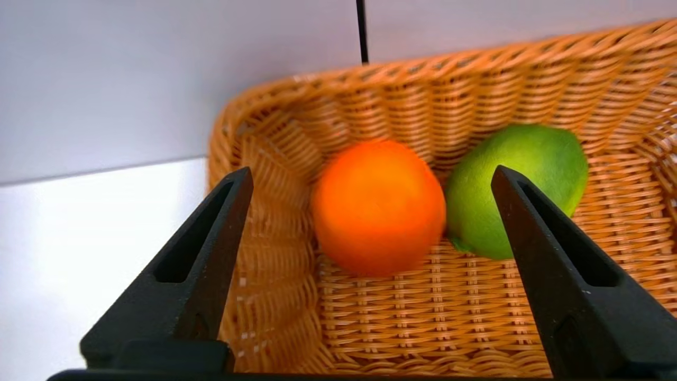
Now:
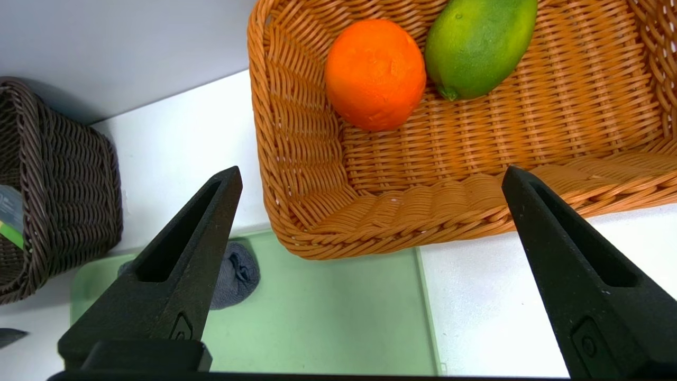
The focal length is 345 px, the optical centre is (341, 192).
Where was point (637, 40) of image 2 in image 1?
[663, 213]
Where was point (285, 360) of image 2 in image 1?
out of view
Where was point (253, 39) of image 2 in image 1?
[217, 155]
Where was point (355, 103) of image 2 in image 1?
[354, 266]
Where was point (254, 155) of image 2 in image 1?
hidden
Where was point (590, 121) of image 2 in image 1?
hidden
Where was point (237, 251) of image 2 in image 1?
out of view
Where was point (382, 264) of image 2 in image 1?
out of view
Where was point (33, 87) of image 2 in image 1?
out of view
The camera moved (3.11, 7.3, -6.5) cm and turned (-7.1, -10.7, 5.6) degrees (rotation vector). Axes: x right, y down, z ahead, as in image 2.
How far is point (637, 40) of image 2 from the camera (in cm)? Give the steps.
In image 1: (663, 213)
Lens distortion: small
Without the rotation = (663, 213) rotated by (7.1, 10.7, -5.6) degrees = (812, 127)
Parallax in x = 812 − 637 = 175 px
Pixels from centre = 812 − 341 = 471 px
Depth = (focal length × move right − pixels from centre × move ahead) ÷ parallax = (345 × 3.11 − 471 × (-6.5)) ÷ 175 = (1072.95 − (-3061.5)) ÷ 175 = 4134.45 ÷ 175 = 23.6 cm
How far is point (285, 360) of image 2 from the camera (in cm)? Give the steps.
In image 1: out of view, so can't triangulate
Estimated depth ≈ 30.1 cm
